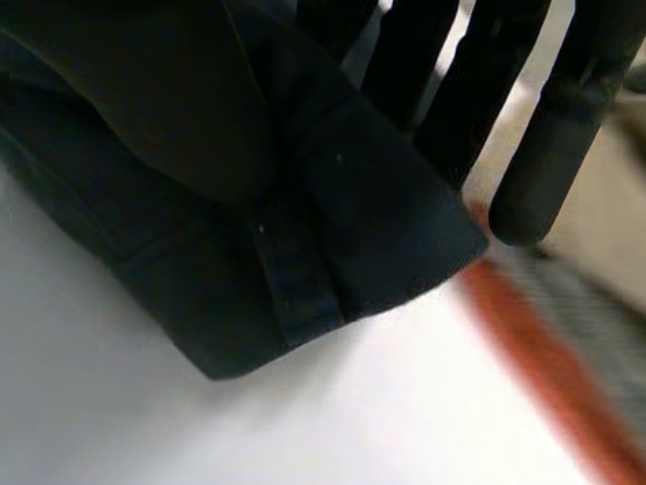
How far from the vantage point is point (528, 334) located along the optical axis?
0.272 meters

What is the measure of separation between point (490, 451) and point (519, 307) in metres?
0.073

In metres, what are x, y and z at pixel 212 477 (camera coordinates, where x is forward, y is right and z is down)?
(0.154, -0.031, 0.066)

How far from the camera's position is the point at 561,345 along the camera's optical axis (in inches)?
10.47

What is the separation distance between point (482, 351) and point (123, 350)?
0.182m

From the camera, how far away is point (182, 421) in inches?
6.17

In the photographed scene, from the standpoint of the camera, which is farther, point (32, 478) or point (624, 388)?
point (624, 388)

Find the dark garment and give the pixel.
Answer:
[334, 219]

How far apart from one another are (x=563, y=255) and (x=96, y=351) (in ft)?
0.605

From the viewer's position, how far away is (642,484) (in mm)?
268

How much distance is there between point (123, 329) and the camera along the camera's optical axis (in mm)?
159

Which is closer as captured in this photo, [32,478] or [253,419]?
[32,478]

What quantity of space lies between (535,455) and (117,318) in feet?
0.683

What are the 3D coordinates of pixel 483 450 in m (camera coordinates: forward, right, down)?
(0.235, 0.071, 0.092)

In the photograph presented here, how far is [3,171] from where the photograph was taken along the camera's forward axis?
0.154m

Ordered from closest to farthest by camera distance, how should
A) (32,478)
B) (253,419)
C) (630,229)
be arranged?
1. (32,478)
2. (253,419)
3. (630,229)

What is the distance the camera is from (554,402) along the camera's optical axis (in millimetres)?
274

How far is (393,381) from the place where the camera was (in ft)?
0.720
